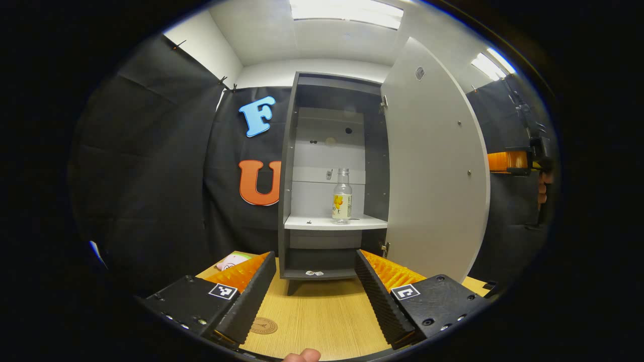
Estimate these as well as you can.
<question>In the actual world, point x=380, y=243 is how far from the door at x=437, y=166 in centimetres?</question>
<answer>35.7</answer>
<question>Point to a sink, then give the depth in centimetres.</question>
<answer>Sink not found.</answer>
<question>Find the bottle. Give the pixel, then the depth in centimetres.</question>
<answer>x=341, y=196, 48.3 centimeters</answer>
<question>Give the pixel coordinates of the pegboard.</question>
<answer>Not in view.</answer>
